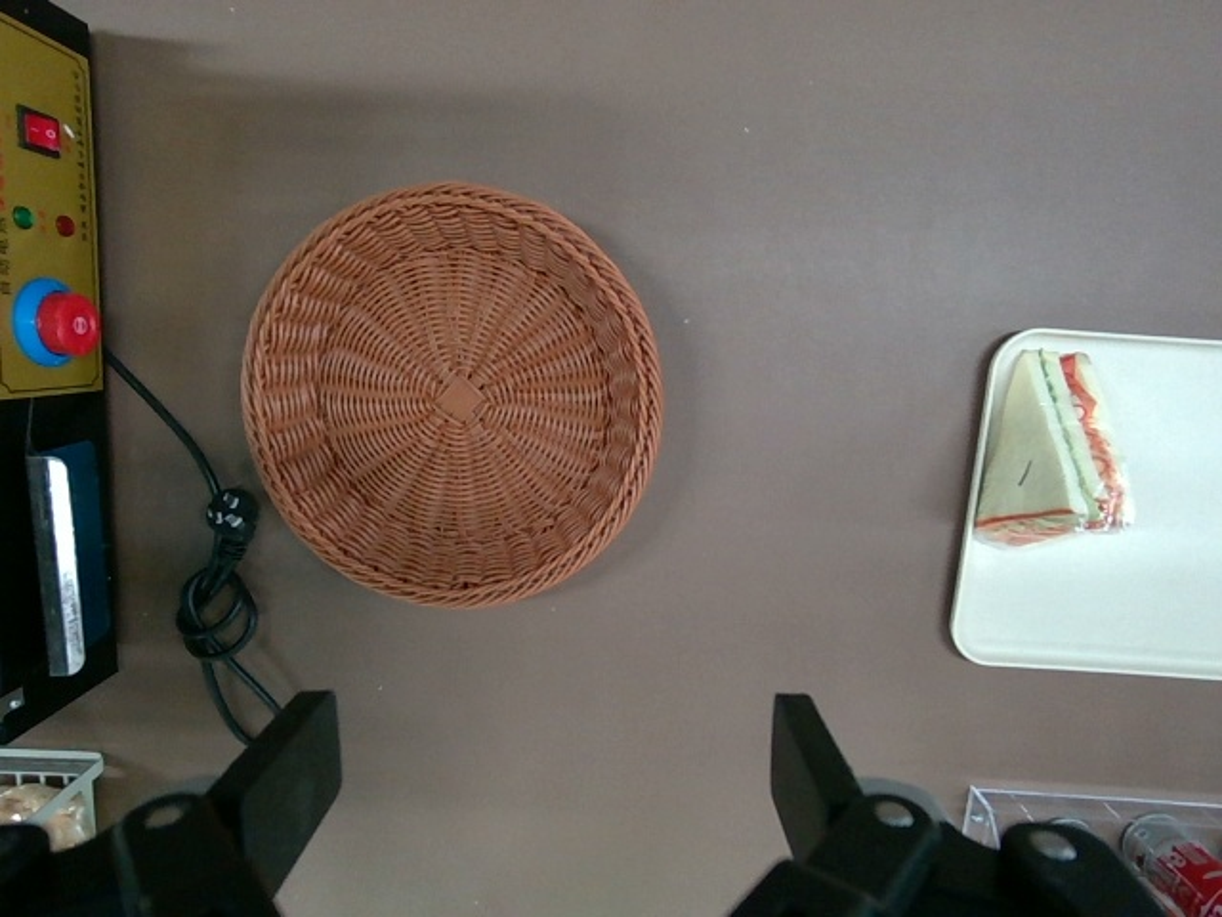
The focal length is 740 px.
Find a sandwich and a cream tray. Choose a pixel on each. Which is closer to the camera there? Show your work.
Sandwich: pixel (1051, 453), depth ≈ 50.0 cm
Cream tray: pixel (1125, 612), depth ≈ 58.7 cm
Compare the depths: 50.0 < 58.7
Closer: sandwich
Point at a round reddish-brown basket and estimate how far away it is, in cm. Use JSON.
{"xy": [457, 394], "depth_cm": 54.9}
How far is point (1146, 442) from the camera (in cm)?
56.4
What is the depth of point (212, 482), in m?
0.570
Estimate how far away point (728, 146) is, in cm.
53.0
